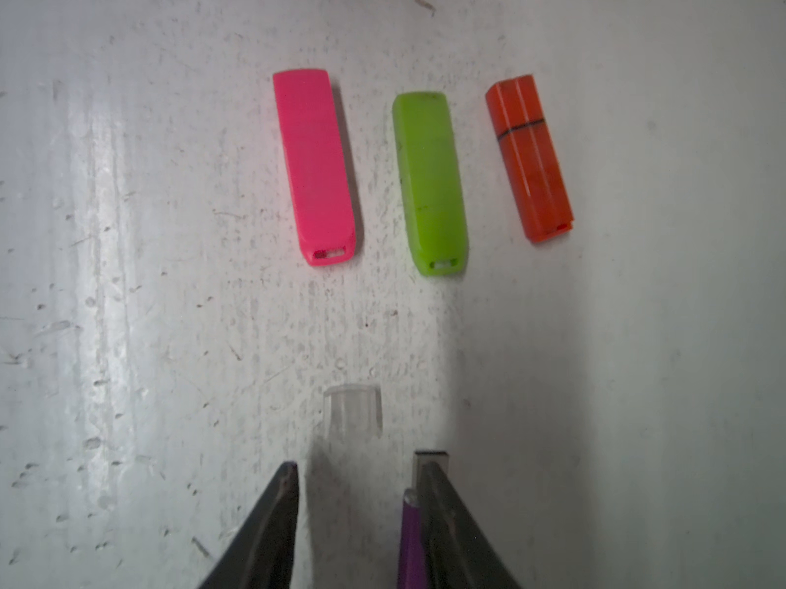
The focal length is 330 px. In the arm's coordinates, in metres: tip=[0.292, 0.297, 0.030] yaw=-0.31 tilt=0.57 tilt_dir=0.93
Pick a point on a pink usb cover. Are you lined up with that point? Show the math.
Pink usb cover: at (301, 87)
Spot straight below the gripper: (350, 456)
Gap right in the image: about -0.019 m
Gap up in the image: about 0.111 m
Image right, in the arm's axes = (cos(yaw), sin(yaw)) = (cos(-0.31), sin(-0.31)) = (0.952, -0.305)
Image up, in the arm's axes = (-sin(yaw), cos(yaw)) = (0.305, 0.952)
Move = gap right * image right + gap up * image up = -0.019 * (0.952, -0.305) + 0.111 * (0.305, 0.952) = (0.016, 0.111) m
Target = tip + move = (0.292, 0.297) + (0.016, 0.111) = (0.308, 0.408) m
Distance to move = sqrt(0.016^2 + 0.111^2) = 0.112 m
Lined up (within 0.02 m)? 0.112 >= 0.02, so no
